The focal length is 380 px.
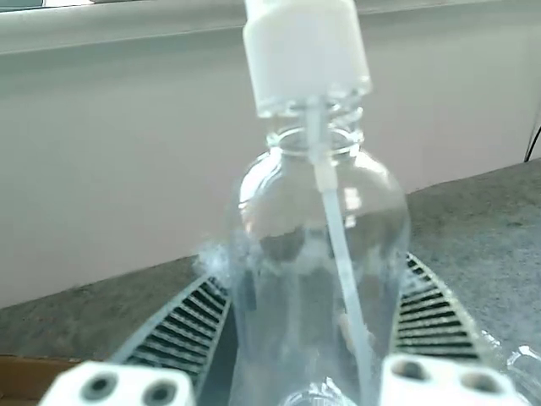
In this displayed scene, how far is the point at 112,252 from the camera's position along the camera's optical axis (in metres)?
0.419

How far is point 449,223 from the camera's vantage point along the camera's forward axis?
456 mm

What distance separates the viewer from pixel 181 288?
406 millimetres

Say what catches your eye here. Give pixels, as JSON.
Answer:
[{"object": "clear round bottle", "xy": [314, 246]}]

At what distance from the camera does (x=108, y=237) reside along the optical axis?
0.412m

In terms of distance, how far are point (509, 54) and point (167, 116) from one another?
0.447 metres

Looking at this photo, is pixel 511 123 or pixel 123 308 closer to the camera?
pixel 123 308

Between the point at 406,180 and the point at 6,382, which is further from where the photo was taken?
the point at 406,180

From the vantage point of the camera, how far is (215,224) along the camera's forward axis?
0.449 metres

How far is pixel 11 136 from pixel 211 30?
0.207 meters

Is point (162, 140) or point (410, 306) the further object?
point (162, 140)

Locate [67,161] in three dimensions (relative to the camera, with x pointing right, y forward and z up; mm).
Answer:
(-195, 369, 40)

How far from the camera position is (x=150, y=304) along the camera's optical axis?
386 mm

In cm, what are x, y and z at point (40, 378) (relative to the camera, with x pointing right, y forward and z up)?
(-16.7, 27.8, -12.8)

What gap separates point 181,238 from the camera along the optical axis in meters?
0.441

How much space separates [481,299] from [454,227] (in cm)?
12.4

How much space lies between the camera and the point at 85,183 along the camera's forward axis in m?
0.383

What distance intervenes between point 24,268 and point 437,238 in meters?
0.444
